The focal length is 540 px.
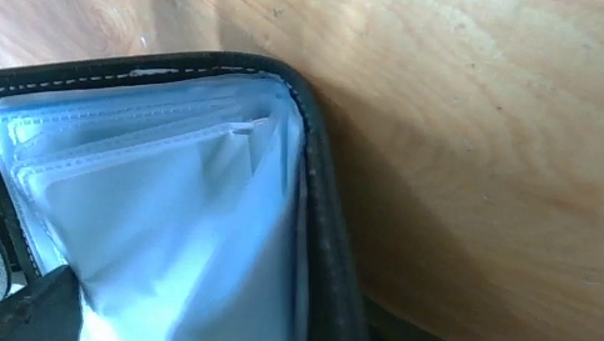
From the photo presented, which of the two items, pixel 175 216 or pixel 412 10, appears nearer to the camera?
pixel 412 10

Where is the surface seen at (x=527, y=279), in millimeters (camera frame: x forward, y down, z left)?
(102, 20, -40)

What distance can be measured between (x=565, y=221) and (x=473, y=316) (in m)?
0.034

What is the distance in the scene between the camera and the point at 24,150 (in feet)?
0.363

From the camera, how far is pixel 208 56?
0.117 meters

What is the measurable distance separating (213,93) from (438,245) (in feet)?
0.185

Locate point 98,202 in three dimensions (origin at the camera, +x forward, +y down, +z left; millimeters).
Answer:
(115, 7, 46)

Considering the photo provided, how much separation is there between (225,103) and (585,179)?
67 millimetres

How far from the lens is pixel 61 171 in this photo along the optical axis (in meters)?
0.109

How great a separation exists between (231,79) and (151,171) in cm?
2.6

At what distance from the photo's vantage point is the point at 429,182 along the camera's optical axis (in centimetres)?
10.9

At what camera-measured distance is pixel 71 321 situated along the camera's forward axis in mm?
124

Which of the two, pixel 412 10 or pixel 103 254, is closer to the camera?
pixel 412 10

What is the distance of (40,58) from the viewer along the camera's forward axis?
0.864 ft

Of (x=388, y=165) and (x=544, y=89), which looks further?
(x=388, y=165)

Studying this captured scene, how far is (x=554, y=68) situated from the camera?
8.3cm

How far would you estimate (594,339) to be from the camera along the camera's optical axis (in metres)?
0.097

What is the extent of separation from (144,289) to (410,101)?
7.6 cm

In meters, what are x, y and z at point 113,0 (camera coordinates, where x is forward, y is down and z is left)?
(0.174, -0.056, 0.062)

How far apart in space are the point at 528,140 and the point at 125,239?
0.277 ft

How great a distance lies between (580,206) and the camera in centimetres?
8.9
